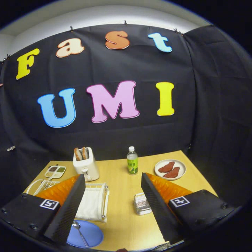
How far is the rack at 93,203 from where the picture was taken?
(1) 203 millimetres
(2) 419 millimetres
(2) 419 millimetres
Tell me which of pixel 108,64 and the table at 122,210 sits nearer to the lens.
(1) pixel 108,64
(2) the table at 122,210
(2) the table at 122,210
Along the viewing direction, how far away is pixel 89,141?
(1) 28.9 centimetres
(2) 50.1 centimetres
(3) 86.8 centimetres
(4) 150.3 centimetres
(3) 86.8 centimetres
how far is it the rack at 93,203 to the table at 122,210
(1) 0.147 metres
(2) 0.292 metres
(1) 0.147 metres
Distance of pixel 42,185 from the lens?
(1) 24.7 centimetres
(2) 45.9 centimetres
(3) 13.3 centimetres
(2) 45.9 centimetres
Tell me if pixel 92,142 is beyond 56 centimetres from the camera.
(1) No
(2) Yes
(2) Yes
